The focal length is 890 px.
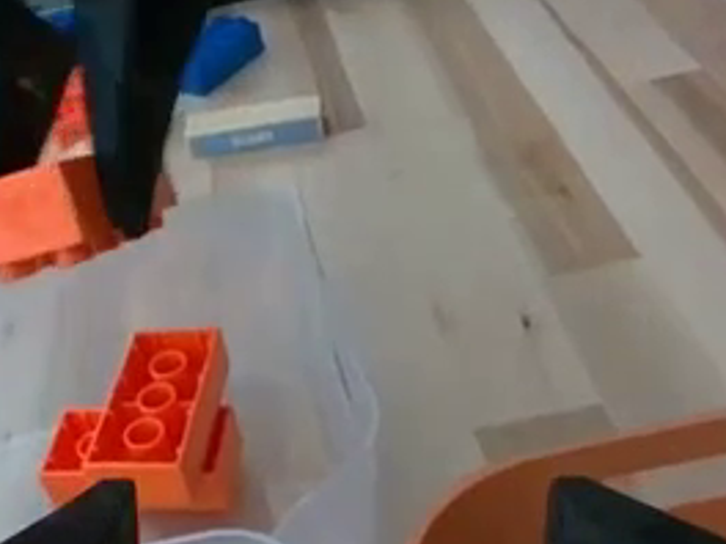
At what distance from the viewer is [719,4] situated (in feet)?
1.820

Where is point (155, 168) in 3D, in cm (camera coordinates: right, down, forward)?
(-5.1, -2.5, 21.6)

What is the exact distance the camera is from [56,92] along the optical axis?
0.236m

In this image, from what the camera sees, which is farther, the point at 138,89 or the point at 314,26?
the point at 314,26

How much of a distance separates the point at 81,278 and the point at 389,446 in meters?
0.189

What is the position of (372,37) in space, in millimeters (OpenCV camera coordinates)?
(4, -147, 584)

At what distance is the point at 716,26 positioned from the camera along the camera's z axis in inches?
21.04

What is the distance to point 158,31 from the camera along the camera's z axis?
8.33 inches

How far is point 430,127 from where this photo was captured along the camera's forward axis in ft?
1.601

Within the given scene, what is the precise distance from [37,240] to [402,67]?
0.372 metres

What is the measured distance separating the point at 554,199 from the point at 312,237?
0.367 ft

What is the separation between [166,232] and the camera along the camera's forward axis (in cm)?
44.3

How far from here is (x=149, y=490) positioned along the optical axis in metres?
0.271

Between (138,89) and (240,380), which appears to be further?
(240,380)

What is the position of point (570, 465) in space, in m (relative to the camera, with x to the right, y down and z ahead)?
(0.048, 0.046, 0.213)

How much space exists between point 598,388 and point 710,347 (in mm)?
46

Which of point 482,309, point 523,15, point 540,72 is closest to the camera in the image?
point 482,309

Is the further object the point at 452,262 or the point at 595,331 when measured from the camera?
the point at 452,262

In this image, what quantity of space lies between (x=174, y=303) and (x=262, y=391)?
0.076m

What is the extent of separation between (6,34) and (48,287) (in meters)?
0.222

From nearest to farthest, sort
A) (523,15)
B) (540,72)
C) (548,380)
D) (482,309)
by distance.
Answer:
(548,380) < (482,309) < (540,72) < (523,15)

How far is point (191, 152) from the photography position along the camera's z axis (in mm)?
502

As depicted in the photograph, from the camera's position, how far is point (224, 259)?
1.377 ft
